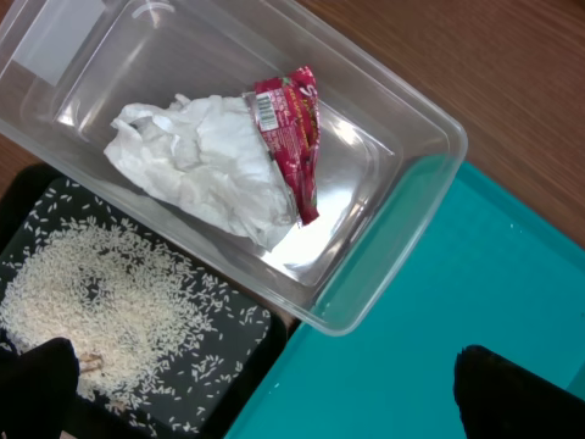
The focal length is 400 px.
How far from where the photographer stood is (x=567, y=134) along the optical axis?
43.2 cm

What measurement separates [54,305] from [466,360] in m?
0.373

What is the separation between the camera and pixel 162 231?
0.286 metres

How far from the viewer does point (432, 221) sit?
1.340 feet

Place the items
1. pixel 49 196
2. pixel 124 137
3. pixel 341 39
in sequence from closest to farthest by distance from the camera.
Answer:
1. pixel 341 39
2. pixel 124 137
3. pixel 49 196

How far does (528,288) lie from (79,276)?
17.79 inches

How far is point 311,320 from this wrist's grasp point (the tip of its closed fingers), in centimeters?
20.1

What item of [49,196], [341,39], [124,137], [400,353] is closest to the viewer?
[341,39]

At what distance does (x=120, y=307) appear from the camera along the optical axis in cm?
36.4

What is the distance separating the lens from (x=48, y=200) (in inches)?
13.75

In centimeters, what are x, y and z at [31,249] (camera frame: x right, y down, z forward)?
(-24.1, 2.8, 34.9)

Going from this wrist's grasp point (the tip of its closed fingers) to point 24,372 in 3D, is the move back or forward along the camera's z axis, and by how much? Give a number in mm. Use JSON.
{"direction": "back", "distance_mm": 23}

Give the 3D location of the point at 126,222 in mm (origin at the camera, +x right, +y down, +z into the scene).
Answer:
(-156, 3, 362)

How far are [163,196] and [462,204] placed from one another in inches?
11.58

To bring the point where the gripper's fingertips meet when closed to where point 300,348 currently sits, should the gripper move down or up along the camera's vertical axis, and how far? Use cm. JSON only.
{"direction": "down", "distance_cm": 9.4}

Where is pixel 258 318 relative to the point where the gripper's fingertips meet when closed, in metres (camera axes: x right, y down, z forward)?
(-0.026, 0.063, 0.290)

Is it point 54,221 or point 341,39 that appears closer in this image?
point 341,39

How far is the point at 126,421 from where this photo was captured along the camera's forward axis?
371 millimetres

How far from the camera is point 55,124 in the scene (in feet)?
1.123

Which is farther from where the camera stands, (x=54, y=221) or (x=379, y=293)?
(x=54, y=221)

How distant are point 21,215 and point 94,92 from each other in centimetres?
13.1

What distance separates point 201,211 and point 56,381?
268mm

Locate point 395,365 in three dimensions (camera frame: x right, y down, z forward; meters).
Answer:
(0.105, 0.149, 0.410)

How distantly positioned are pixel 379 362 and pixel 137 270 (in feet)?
0.846

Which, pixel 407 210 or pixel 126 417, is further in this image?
pixel 126 417

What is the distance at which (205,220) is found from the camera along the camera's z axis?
0.352 meters

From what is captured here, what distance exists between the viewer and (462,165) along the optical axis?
400mm
